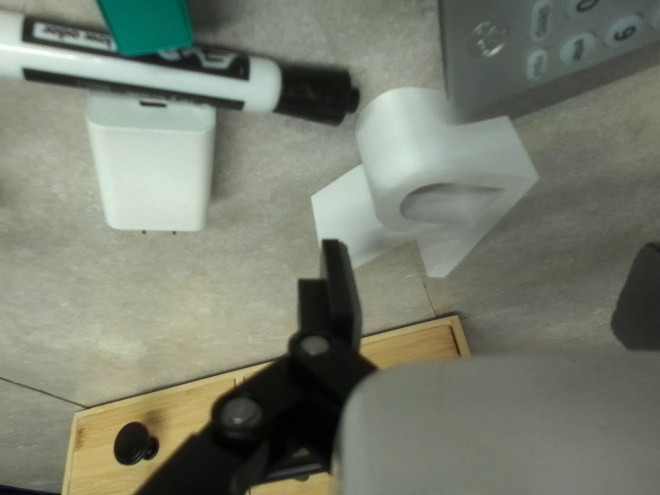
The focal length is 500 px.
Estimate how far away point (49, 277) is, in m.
0.259
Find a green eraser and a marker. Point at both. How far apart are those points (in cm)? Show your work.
Green eraser: pixel (150, 24), depth ≈ 12.2 cm
Marker: pixel (0, 43), depth ≈ 13.3 cm
Difference in the image plane ≈ 4.3 cm
Depth difference = 13.3 - 12.2 = 1.1 cm
Straight-line distance = √(difference in the image plane² + depth difference²) = √(4.3² + 1.1²) = 4.4 cm
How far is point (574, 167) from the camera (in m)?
0.222
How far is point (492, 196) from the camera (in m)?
0.172
